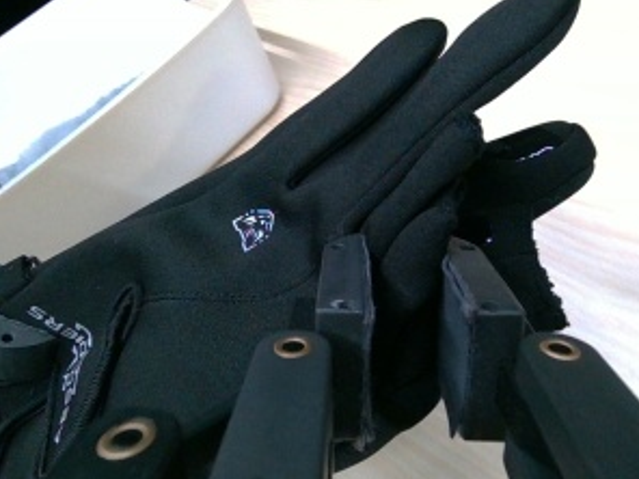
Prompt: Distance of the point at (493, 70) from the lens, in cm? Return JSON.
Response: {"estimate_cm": 8.6}

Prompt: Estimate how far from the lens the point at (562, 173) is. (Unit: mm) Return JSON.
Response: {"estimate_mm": 101}

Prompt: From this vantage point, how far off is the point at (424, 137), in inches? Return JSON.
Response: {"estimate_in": 3.7}

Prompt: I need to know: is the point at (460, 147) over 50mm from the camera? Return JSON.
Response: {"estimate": true}

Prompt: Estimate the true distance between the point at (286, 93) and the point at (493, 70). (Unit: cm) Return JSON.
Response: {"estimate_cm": 32.5}

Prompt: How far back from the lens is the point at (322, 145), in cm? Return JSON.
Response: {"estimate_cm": 11.6}

